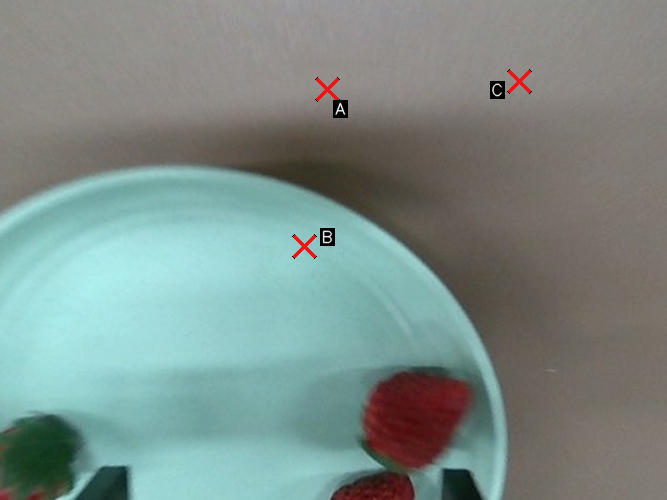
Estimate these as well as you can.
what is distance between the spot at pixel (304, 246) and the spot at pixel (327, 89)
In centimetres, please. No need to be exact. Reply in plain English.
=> I'd say 5 cm.
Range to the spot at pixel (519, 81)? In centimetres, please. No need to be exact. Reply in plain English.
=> Around 19 cm.
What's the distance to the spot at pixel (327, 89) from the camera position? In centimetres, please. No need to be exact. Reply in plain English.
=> I'd say 19 cm.
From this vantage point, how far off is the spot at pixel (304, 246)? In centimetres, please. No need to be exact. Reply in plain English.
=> It's about 20 cm away.
